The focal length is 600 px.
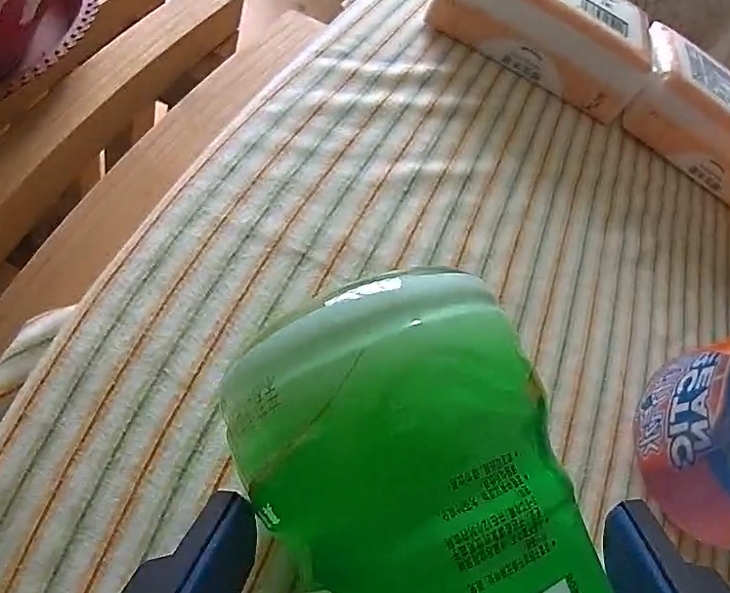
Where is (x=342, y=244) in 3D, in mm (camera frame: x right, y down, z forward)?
(-7, -17, 196)

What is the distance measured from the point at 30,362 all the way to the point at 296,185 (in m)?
0.10

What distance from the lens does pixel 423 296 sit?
0.11m

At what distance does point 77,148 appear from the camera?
0.22 meters

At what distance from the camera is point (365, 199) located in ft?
0.69

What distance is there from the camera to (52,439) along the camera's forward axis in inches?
5.38

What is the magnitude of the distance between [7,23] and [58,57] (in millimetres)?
35

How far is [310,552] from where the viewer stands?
0.324ft

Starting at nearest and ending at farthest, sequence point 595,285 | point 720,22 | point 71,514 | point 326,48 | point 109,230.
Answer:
point 71,514 < point 109,230 < point 595,285 < point 326,48 < point 720,22

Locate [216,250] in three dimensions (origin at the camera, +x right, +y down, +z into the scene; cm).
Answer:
(-4.6, -1.4, 18.0)

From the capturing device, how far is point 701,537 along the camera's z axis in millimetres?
162

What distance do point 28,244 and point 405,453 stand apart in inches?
7.65

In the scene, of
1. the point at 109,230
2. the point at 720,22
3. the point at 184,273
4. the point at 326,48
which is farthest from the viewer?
the point at 720,22

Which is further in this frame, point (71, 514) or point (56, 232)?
point (56, 232)

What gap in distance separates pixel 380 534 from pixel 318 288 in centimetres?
10.1

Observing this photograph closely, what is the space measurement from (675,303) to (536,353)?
87 mm

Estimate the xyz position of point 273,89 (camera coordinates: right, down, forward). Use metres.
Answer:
(-0.037, -0.082, 0.226)

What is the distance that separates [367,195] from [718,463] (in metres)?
0.15

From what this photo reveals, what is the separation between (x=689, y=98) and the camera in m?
0.26

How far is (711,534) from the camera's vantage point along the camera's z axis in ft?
0.52

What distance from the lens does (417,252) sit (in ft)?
0.67

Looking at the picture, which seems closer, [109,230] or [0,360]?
[0,360]

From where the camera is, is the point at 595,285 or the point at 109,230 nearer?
the point at 109,230
